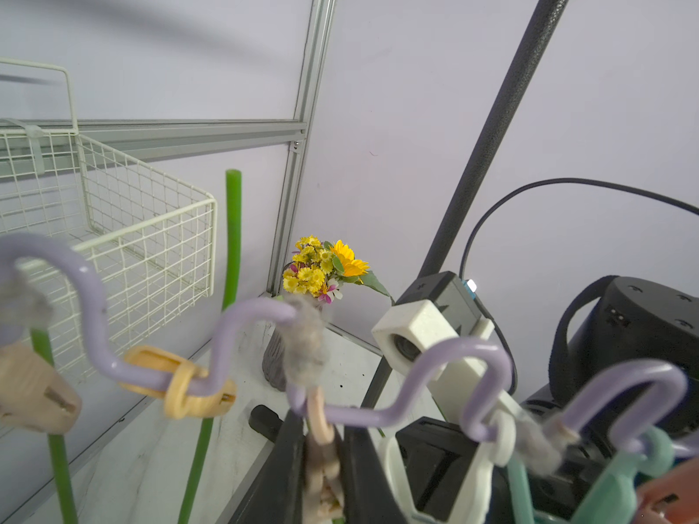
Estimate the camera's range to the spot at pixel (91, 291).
6.1 centimeters
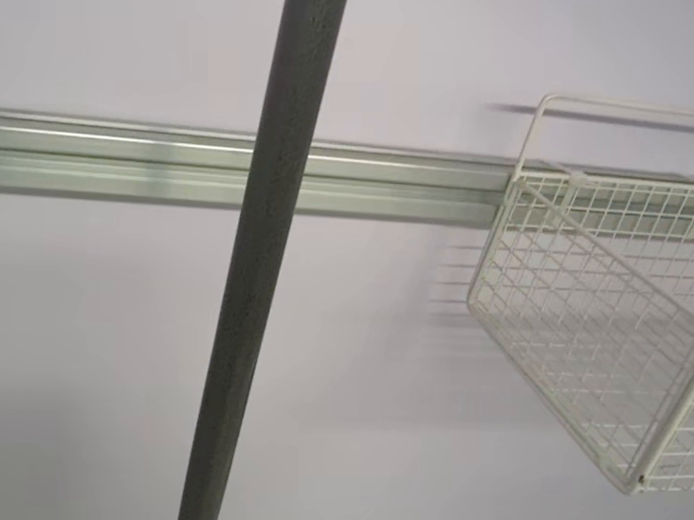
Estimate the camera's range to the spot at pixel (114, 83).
31.4 centimeters
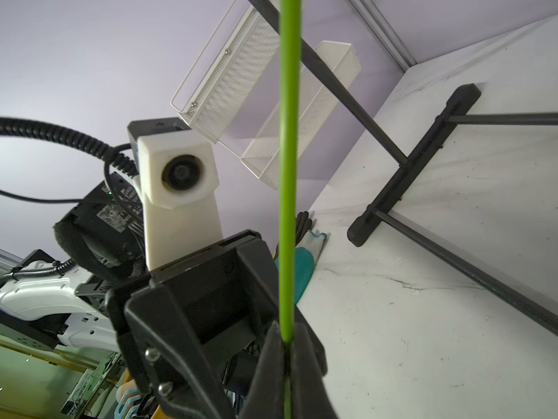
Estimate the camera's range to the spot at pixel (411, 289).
30.3 centimeters
